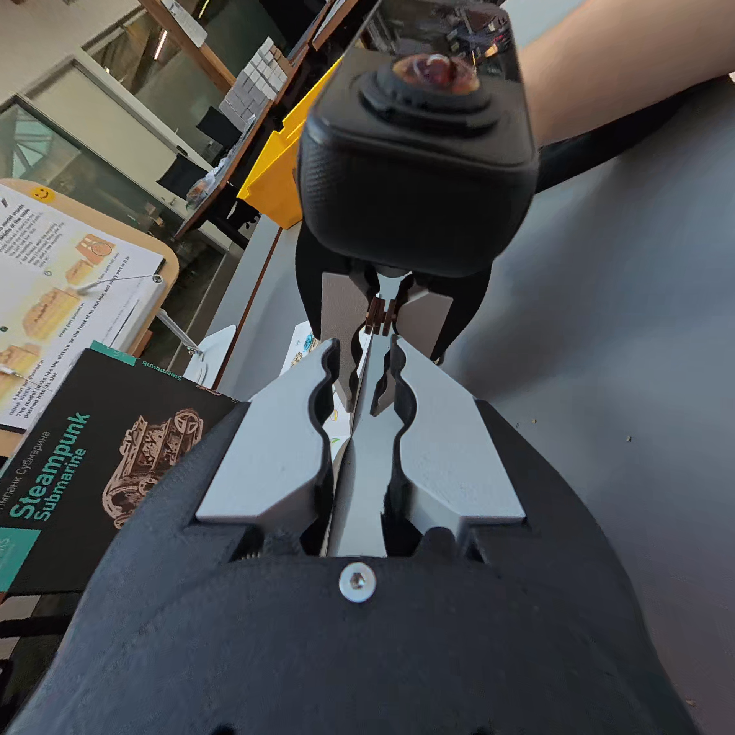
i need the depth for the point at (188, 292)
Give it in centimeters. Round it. approx. 464cm
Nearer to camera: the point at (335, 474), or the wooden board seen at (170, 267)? the point at (335, 474)
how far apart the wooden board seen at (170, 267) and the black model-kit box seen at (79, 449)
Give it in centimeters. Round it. approx. 32cm
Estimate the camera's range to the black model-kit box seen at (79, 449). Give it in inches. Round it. approx. 11in
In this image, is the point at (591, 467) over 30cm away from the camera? nope
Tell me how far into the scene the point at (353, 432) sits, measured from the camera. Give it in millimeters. approx. 261mm
